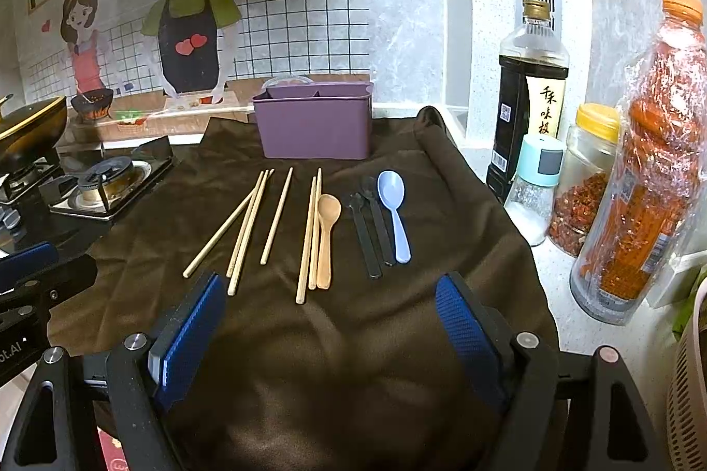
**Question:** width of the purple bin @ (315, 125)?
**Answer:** About 19.0cm across.

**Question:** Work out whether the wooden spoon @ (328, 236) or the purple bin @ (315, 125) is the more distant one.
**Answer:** Probably the purple bin.

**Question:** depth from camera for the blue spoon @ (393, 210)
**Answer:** 37.0cm, roughly.

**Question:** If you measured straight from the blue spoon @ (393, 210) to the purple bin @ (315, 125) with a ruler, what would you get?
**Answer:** The distance is about 19.3cm.

